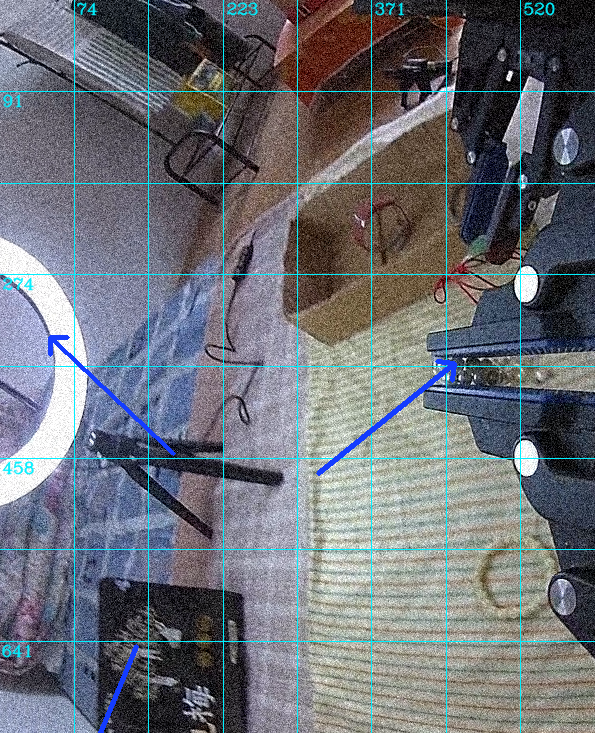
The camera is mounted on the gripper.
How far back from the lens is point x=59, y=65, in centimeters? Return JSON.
{"value_cm": 146.0}
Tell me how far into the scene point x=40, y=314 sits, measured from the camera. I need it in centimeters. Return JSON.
{"value_cm": 38.8}
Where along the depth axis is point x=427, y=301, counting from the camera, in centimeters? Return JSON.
{"value_cm": 39.3}
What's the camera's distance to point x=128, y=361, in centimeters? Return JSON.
{"value_cm": 115.0}
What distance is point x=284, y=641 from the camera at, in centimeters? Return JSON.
{"value_cm": 35.9}
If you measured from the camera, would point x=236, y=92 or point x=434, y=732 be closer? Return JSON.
{"value": "point x=434, y=732"}
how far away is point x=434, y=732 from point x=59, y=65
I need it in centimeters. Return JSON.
{"value_cm": 234.5}
